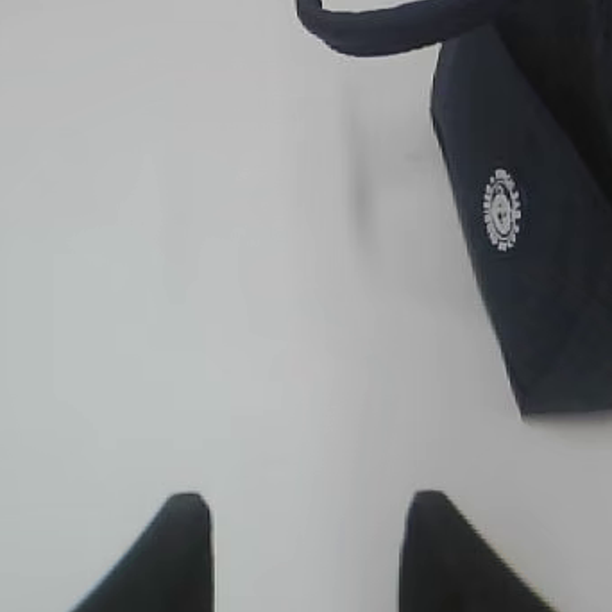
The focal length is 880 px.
Input: Between the round white logo at pixel <500, 199> and the image centre, which has the larger pixel x-coordinate, the object or the centre?
Output: the object
Input: Pulling the round white logo at pixel <500, 199> to centre it in the picture: is the leading edge its right or left side?
Output: left
